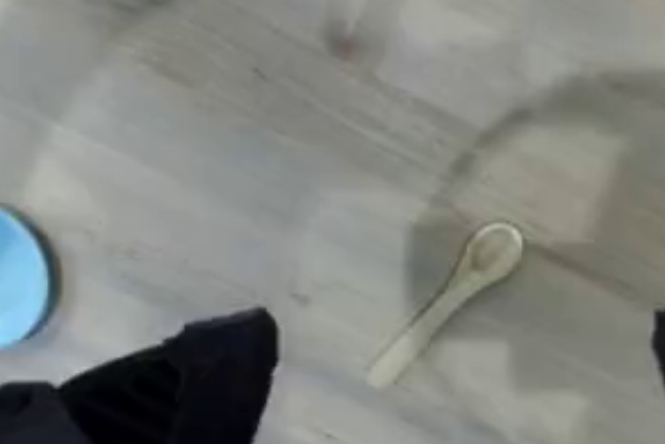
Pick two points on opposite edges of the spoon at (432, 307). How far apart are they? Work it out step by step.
Actual size: about 10.9 cm
Endpoints: (367, 369), (518, 228)
Size in pixels = sqrt((518 - 367)^2 + (369 - 228)^2) = 207 px
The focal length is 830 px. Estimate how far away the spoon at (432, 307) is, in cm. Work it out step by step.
Depth = focal length * actual size / size in pixels = 830 * 10.9 / 207 = 43.7 cm
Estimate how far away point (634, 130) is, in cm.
40.5
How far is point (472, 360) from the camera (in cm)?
43.3
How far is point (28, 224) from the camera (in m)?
0.440
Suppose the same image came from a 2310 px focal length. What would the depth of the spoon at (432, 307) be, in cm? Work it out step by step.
Depth = focal length * actual size / size in pixels = 2310 * 10.9 / 207 = 121.6 cm
